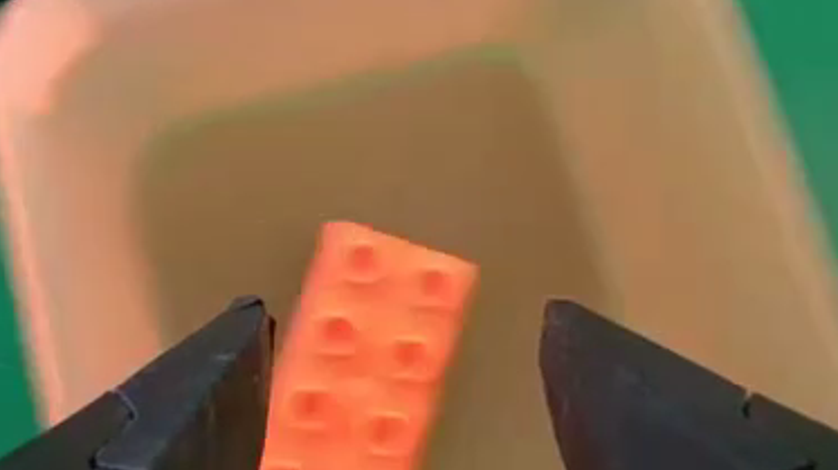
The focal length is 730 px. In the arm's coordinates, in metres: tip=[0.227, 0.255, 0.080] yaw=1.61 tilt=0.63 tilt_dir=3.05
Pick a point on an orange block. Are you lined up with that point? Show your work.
Orange block: pixel (374, 329)
Spot straight below the gripper: (368, 355)
Error right in the image ≈ 0.001 m
Error up in the image ≈ 0.005 m
Image right, in the arm's axes = (cos(yaw), sin(yaw)) = (cos(1.61), sin(1.61)) = (-0.039, 0.999)
Image up, in the arm's axes = (-sin(yaw), cos(yaw)) = (-0.999, -0.039)
Move = error right × image right + error up × image up = 0.001 × (-0.039, 0.999) + 0.005 × (-0.999, -0.039) = (-0.005, 0.001) m
New position = tip + move = (0.227, 0.255) + (-0.005, 0.001) = (0.222, 0.256) m
Length of the move = √((-0.005)² + 0.001²) = 0.005 m
Lined up (within 0.02 m)? 0.005 < 0.02, so yes
